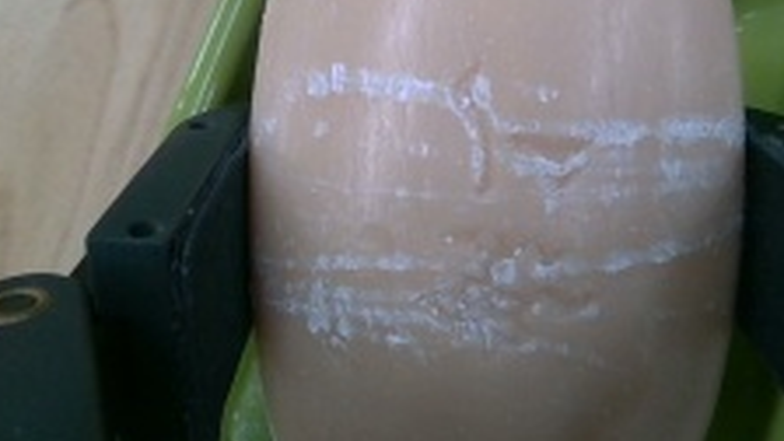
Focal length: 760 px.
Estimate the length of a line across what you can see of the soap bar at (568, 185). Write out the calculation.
Physical size ≈ 4.9 cm
Endpoints: (253, 185), (740, 185)
Size in pixels = 740 − 253 = 487 px
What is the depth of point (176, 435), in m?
0.070
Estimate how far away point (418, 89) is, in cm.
7.0
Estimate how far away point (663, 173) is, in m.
0.071
